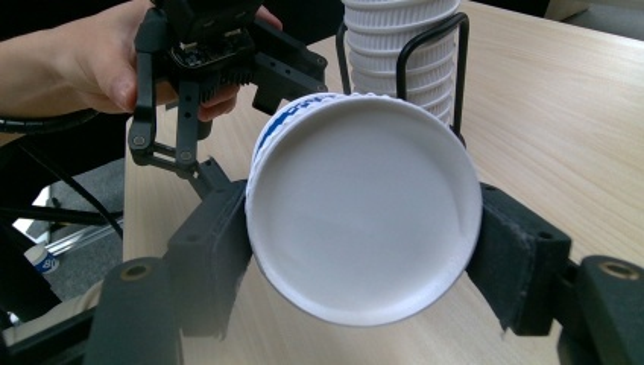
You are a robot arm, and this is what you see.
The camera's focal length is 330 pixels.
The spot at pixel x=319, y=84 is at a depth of 21.1 cm.
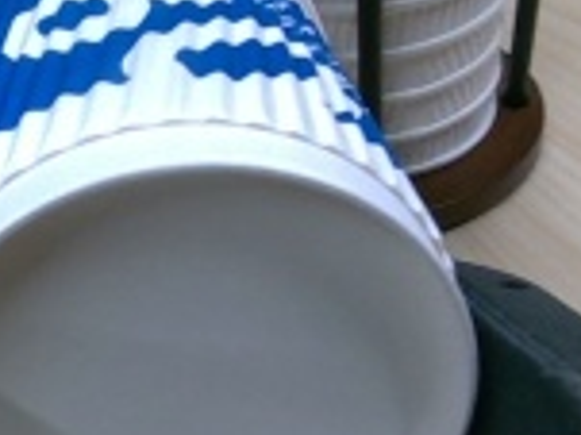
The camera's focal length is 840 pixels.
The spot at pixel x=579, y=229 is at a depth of 27.7 cm.
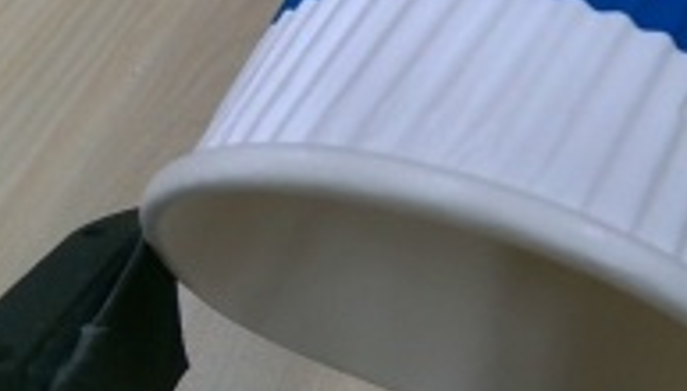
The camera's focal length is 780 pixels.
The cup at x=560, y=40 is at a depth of 6.4 cm.
